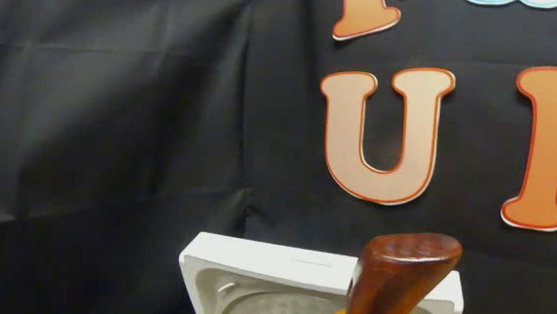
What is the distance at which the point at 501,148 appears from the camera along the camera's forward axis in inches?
16.62

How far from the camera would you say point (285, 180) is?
0.757 metres

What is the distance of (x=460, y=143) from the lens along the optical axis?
1.554 ft

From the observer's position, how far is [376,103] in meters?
0.590

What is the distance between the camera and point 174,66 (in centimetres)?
93.9

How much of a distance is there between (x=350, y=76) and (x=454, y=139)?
0.879 ft

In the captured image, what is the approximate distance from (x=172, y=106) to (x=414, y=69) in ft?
2.482

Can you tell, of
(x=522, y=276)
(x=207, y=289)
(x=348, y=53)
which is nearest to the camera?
(x=207, y=289)

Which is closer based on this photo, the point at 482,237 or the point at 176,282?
the point at 482,237

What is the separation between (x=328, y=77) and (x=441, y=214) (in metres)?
0.406

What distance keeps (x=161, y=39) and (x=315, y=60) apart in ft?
1.778

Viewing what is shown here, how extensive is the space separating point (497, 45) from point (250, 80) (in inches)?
24.55

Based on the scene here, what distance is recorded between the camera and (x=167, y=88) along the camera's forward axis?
943mm

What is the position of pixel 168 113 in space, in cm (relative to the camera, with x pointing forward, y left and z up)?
(97.9, 36.9, 15.9)

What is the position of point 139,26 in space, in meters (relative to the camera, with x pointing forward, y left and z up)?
(0.855, 0.479, 0.461)

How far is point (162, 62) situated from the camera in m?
0.909

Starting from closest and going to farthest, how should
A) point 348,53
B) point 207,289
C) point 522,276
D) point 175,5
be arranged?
point 207,289
point 522,276
point 348,53
point 175,5

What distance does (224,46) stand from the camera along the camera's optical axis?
94.7cm

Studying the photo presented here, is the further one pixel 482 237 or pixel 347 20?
pixel 347 20

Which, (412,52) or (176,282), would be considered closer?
(412,52)

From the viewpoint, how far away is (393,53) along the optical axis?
0.565m

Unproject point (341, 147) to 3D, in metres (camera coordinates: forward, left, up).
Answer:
(0.642, -0.131, 0.022)
